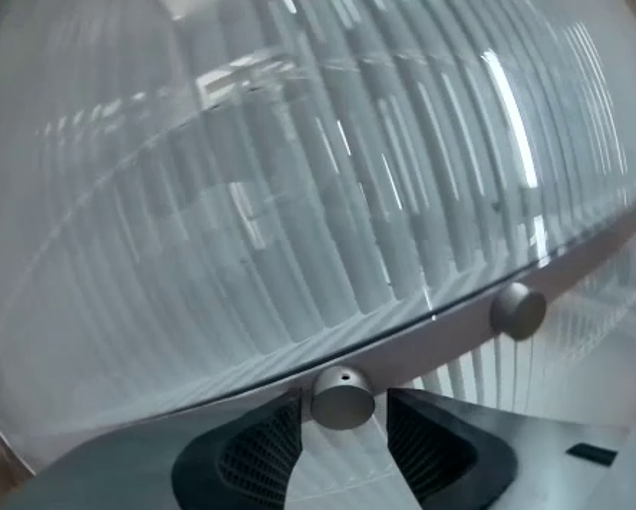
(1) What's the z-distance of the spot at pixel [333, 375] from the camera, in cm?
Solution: 8.8 centimeters from the camera.
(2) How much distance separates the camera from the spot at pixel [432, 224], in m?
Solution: Approximately 0.119 meters.
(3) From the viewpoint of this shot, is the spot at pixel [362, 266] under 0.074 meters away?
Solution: No
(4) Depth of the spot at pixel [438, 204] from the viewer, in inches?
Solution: It's 4.6 inches away.
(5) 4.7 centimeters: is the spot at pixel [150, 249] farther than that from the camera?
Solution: Yes
